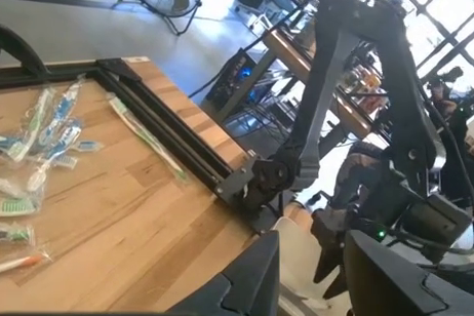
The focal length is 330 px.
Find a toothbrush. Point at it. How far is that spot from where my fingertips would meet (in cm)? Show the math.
Where the fingertips would meet: pixel (318, 239), depth ≈ 11.0 cm
Toothbrush: pixel (124, 113), depth ≈ 58.4 cm
Forward = object depth - fingertip depth = 58.4 - 11.0 = 47.4 cm
Right of the fingertips ≈ -29.8 cm
Down from the fingertips ≈ -14.0 cm
Distance = √(forward² + right² + down²) = √(47.4² + (-29.8)² + (-14.0)²) = 57.7 cm
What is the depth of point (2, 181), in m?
0.368
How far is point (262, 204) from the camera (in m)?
0.605
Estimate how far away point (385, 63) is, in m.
0.461
